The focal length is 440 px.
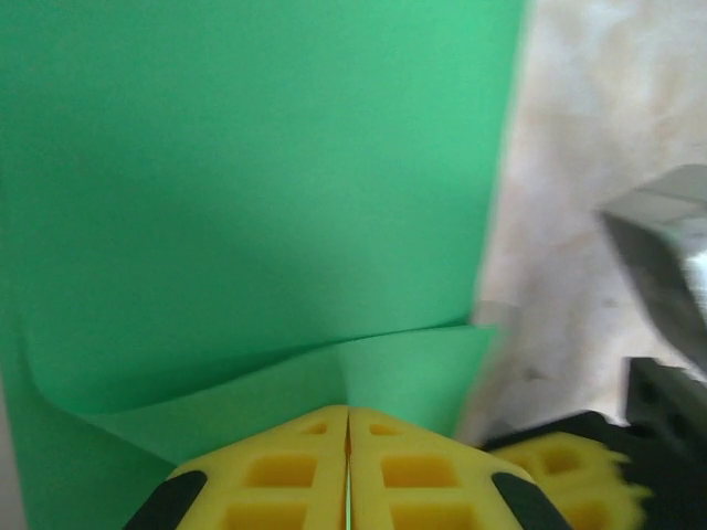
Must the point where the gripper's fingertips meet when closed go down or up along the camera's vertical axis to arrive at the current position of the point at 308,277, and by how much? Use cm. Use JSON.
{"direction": "up", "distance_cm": 3.3}

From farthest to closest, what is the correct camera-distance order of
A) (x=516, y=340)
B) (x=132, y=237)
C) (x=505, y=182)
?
(x=516, y=340), (x=505, y=182), (x=132, y=237)

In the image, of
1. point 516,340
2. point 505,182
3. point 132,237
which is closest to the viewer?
point 132,237

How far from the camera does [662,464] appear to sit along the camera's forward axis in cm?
9.2

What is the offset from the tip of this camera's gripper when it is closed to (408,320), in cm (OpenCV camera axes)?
(1.3, -2.2, 0.6)

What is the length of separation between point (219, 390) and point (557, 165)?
0.107m

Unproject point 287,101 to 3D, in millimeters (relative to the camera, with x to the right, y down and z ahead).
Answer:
(-9, -27, 70)

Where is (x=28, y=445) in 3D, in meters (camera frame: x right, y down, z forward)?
(-0.047, 0.026, 0.063)

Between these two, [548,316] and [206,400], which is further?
[548,316]

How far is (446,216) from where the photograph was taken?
0.099 m

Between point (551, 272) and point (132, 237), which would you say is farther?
point (551, 272)

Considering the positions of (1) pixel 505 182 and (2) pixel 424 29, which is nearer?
(2) pixel 424 29

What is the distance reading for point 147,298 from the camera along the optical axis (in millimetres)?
66

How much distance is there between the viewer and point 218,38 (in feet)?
0.203

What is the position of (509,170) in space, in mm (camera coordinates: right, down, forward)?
(41, -25, 110)

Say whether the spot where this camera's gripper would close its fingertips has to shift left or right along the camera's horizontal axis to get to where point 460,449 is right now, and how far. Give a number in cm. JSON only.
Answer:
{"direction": "right", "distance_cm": 1.8}

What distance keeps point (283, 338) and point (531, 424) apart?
0.120 meters

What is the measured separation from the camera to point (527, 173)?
115 mm

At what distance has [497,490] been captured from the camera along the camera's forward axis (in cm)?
5.9

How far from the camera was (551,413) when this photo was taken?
0.167 m

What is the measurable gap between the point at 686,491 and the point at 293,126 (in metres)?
0.102

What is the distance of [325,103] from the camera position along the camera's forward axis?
0.074 m

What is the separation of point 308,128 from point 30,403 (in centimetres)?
5.9

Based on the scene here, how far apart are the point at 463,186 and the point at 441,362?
0.144 feet

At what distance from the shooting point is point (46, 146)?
0.180 feet

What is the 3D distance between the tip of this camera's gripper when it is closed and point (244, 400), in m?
0.026

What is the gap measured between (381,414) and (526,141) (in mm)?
77
